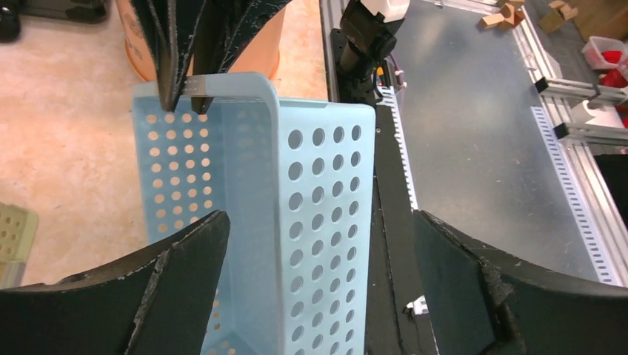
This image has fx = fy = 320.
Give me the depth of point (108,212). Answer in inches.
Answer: 15.5 inches
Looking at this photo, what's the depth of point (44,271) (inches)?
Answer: 13.9 inches
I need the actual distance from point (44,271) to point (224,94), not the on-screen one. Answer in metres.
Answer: 0.356 metres
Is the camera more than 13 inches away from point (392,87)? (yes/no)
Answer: yes
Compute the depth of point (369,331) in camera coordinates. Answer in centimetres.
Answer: 41.9 centimetres
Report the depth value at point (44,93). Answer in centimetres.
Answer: 43.1 centimetres
